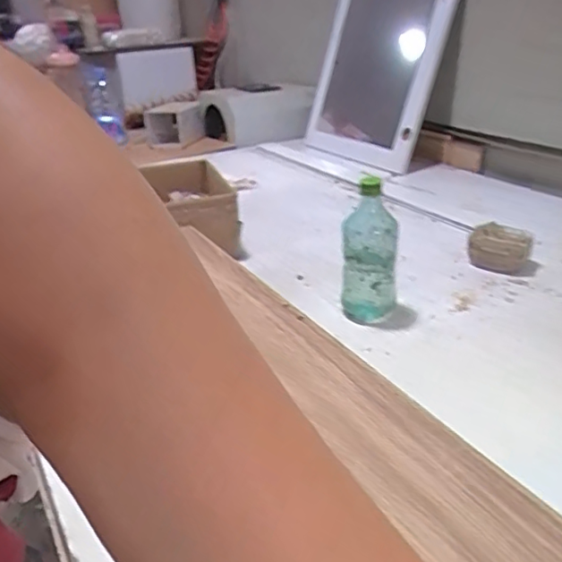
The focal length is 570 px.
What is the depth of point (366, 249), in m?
0.78
